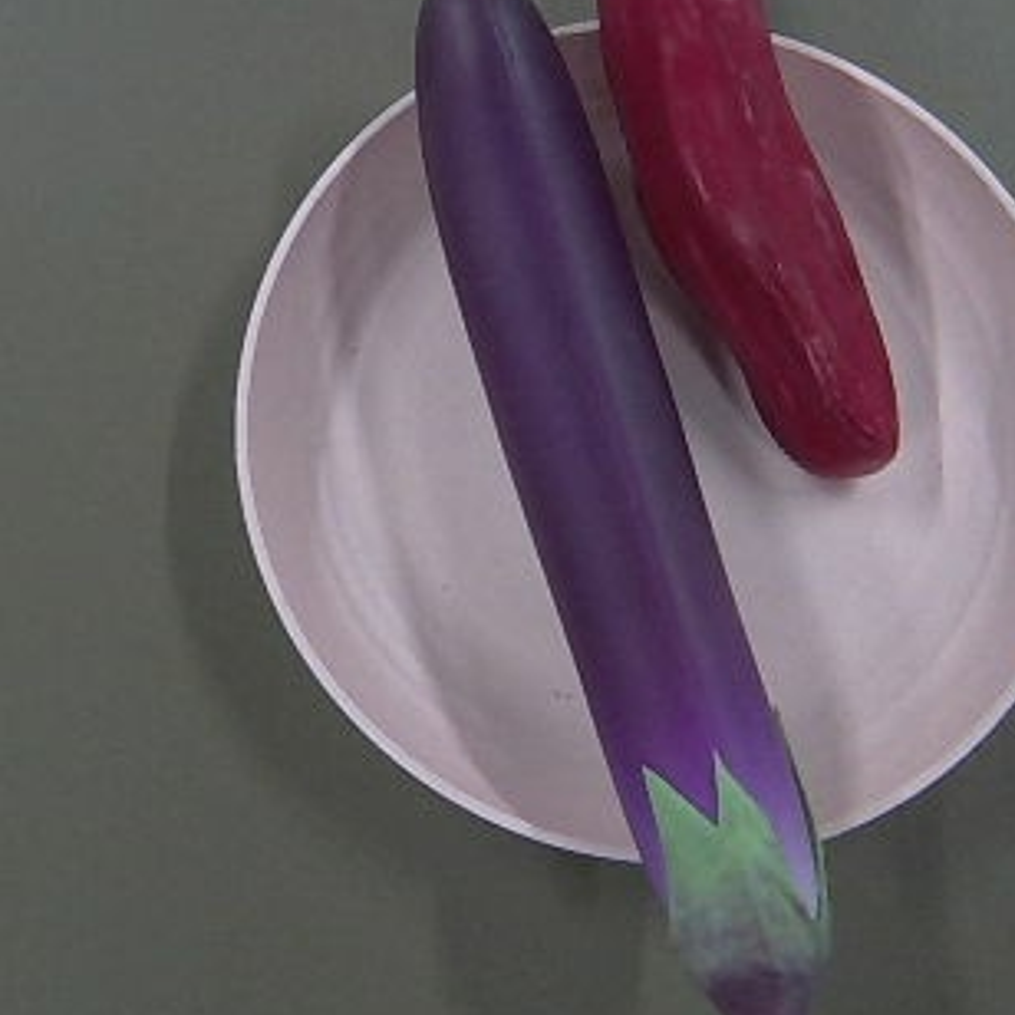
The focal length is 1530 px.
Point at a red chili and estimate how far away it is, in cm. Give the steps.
Position in the image: (739, 202)
Edges: (633, 163), (792, 109)
Span in the image = √((792 - 633)² + (163 - 109)²) = 168 px
Real span ≈ 3.7 cm
Distance from the camera = focal length × real span / span in the image = 1530 × 3.7 / 168 = 33.7 cm
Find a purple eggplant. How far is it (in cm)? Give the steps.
Position in the image: (525, 215)
Edges: (542, 565), (705, 513)
Span in the image = √((705 - 542)² + (565 - 513)²) = 171 px
Real span ≈ 3.8 cm
Distance from the camera = focal length × real span / span in the image = 1530 × 3.8 / 171 = 34.0 cm
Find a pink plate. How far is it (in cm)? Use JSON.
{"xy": [907, 594], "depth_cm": 37.4}
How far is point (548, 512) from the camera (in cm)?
34.1
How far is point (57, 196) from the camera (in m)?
0.417
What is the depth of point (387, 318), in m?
0.395
